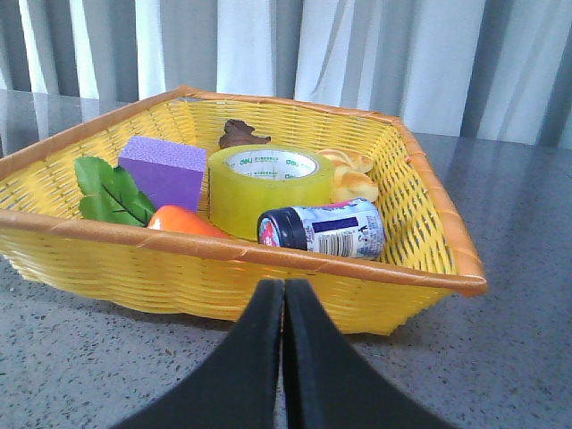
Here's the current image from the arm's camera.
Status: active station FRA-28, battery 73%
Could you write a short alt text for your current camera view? A yellow bin of colorful assorted objects on a dark speckled surface.
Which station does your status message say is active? FRA-28
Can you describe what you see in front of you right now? A yellow bin with a tan rim sits on a dark speckled surface, with a pale curtain-like backdrop behind it. Inside the bin are several objects, including a purple block, a round yellow-green item, a can lying on its side, and something green and leafy-looking. A dark, narrow part, probably of my gripper, reaches up from the bottom of the view.
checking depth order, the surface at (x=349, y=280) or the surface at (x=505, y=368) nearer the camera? the surface at (x=349, y=280)
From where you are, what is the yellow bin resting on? A dark speckled surface
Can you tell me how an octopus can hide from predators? An octopus can change the color and texture of its skin to blend in with its surroundings.
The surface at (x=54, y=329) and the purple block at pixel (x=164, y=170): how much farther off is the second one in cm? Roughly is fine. about 5 cm
